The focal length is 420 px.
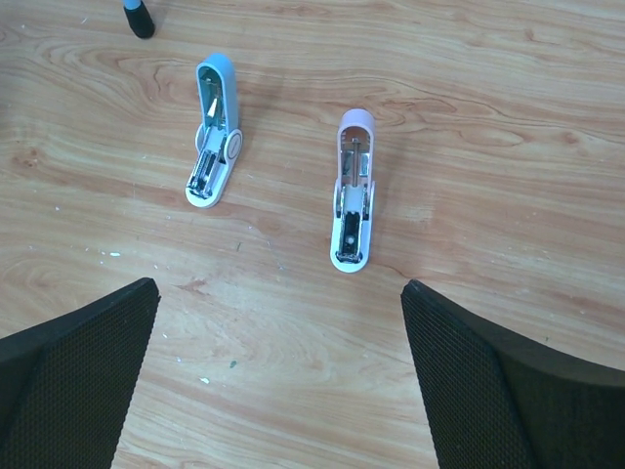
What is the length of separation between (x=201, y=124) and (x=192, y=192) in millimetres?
52

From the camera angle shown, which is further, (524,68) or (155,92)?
(155,92)

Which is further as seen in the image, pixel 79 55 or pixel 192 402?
pixel 79 55

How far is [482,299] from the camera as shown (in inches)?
11.58

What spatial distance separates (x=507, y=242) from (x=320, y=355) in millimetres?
153

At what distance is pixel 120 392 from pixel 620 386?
11.5 cm

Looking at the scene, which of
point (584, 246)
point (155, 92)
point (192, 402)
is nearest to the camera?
point (584, 246)

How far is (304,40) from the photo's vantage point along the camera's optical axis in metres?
0.339

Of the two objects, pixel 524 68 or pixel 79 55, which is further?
pixel 79 55

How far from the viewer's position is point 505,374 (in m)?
0.078

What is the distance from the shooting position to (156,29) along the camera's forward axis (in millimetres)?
359

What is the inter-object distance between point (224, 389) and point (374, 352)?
0.114 meters

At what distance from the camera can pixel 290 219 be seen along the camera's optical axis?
320 millimetres

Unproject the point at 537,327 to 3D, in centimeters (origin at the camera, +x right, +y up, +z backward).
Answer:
(15.1, -6.3, -28.7)

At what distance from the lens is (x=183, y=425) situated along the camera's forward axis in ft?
1.017

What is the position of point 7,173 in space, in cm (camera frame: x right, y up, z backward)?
(-27.3, 5.5, -36.1)

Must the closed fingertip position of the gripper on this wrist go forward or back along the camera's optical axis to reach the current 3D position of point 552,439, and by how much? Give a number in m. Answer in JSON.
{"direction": "back", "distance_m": 0.084}

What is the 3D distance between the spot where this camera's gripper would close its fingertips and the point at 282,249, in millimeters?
170

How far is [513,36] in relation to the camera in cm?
31.6

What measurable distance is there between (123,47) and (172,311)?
0.235 metres

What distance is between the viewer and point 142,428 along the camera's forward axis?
1.030 feet

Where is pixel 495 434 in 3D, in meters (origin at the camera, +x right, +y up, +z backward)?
(0.035, -0.038, -0.082)

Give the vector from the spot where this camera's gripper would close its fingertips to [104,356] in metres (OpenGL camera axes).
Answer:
(-0.042, -0.013, 0.043)

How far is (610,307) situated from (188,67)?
36.2 centimetres

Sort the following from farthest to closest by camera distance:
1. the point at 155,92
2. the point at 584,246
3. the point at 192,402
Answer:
the point at 155,92 > the point at 192,402 > the point at 584,246

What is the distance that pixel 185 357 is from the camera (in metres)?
0.317

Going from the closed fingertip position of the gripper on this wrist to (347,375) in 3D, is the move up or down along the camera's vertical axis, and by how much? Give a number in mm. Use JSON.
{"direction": "down", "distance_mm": 81}
